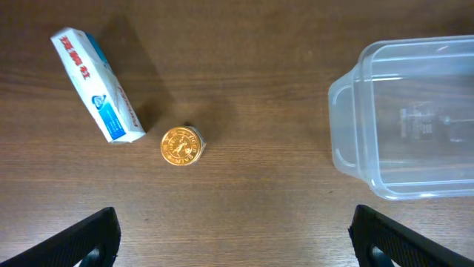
How far is the blue-and-white box at [89, 71] from the fingertips, broken down into sideways, up-down and forward-back? Answer in a sentence.
=> Getting the fingertips onto the blue-and-white box at [89, 71] requires moving 0.148 meters left, 0.023 meters up and 0.171 meters forward.
How far must the end effector move forward until its tips are level with the small gold round tin at [183, 144]? Answer in a sentence.
=> The along-axis distance from the fingertips to the small gold round tin at [183, 144] works out to 0.137 meters.
Estimate the left/right move needed to align the gripper with the small gold round tin at [183, 144]. Answer in a sentence.
=> Centering the tool tip on the small gold round tin at [183, 144] calls for a sideways translation of 0.053 meters left.
